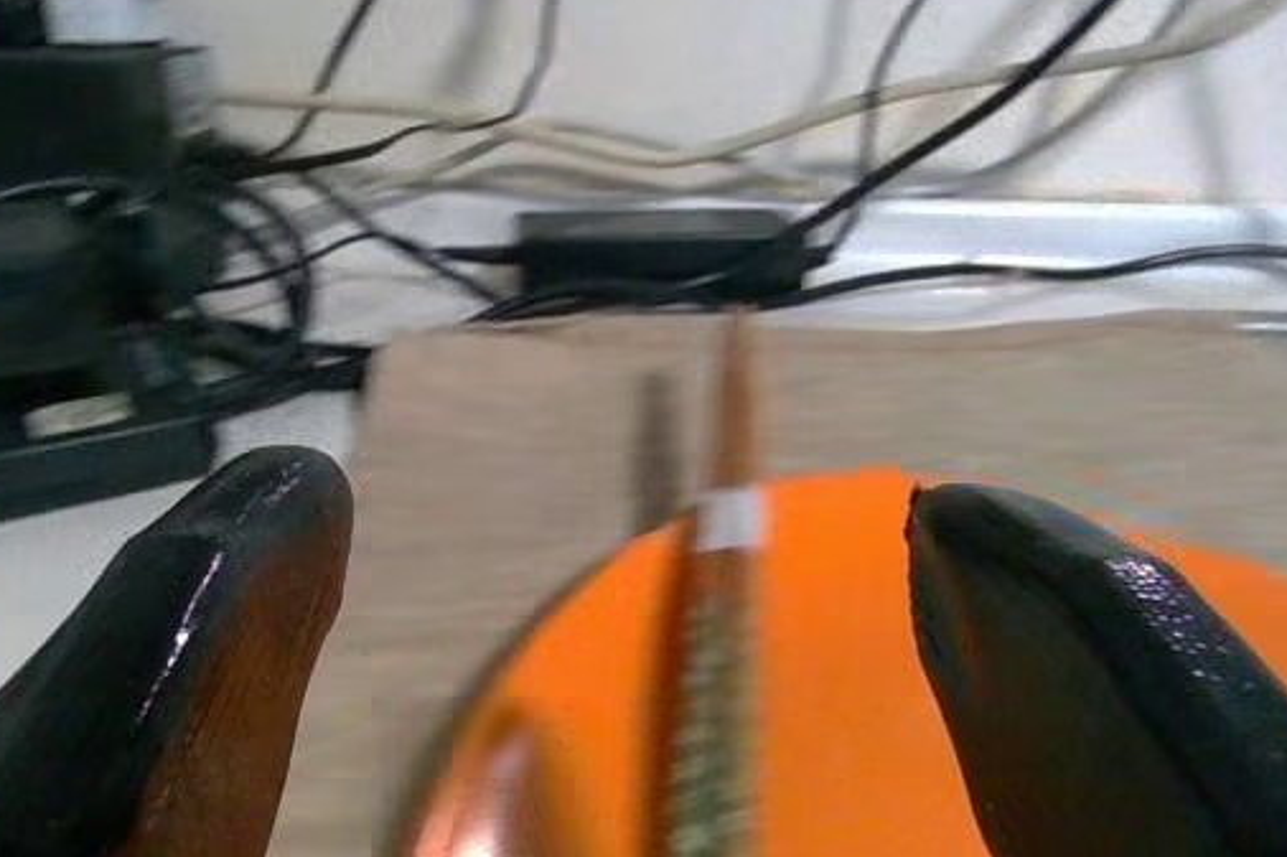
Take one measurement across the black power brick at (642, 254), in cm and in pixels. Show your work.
Real size ≈ 15.0 cm
Opposite edges: (509, 254), (825, 254)
Size in pixels = 825 - 509 = 316 px
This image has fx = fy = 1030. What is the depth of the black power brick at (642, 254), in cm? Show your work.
Depth = focal length · real size / size in pixels = 1030 · 15.0 / 316 = 48.9 cm
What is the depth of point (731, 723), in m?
0.19
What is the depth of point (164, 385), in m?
0.33
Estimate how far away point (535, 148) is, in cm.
51.4
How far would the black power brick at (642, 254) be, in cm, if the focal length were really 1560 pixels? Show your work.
Depth = focal length · real size / size in pixels = 1560 · 15.0 / 316 = 74.1 cm
